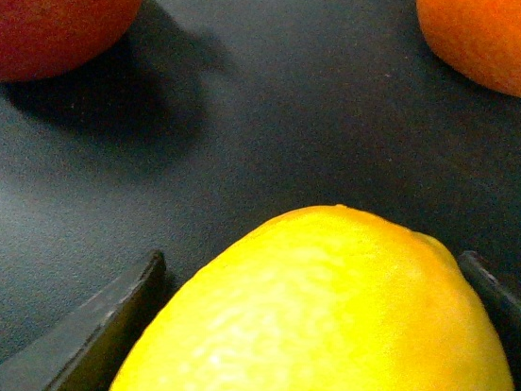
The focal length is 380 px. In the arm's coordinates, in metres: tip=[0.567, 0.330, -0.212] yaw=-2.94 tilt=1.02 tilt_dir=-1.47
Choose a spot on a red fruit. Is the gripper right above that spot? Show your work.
Red fruit: pixel (52, 6)
Where the gripper would land: (307, 264)
Gap right in the image ≈ -0.067 m
Gap up in the image ≈ 0.047 m
Image right, in the arm's axes = (cos(yaw), sin(yaw)) = (cos(-2.94), sin(-2.94)) = (-0.980, -0.200)
Image up, in the arm's axes = (-sin(yaw), cos(yaw)) = (0.200, -0.980)
Move = gap right × image right + gap up × image up = -0.067 × (-0.980, -0.200) + 0.047 × (0.200, -0.980) = (0.075, -0.033) m
Goal = tip + move = (0.567, 0.330) + (0.075, -0.033) = (0.642, 0.297) m
Distance to move = √(0.075² + (-0.033)²) = 0.082 m
Lined up (within 0.02 m)? 0.082 ≥ 0.02, so no
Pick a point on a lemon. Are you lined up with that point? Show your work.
Lemon: pixel (325, 347)
Where the gripper would land: (307, 264)
Gap right in the image ≈ -0.007 m (as if seen from straight overhead; perspective puts the point's pixel right of the landing spot)
Gap up in the image ≈ -0.023 m
Image right, in the arm's axes = (cos(yaw), sin(yaw)) = (cos(-2.94), sin(-2.94)) = (-0.980, -0.200)
Image up, in the arm's axes = (-sin(yaw), cos(yaw)) = (0.200, -0.980)
Move = gap right × image right + gap up × image up = -0.007 × (-0.980, -0.200) + (-0.023) × (0.200, -0.980) = (0.002, 0.024) m
Goal = tip + move = (0.567, 0.330) + (0.002, 0.024) = (0.569, 0.354) m
Distance to move = √(0.002² + 0.024²) = 0.024 m
Lined up (within 0.02 m)? 0.024 ≥ 0.02, so no
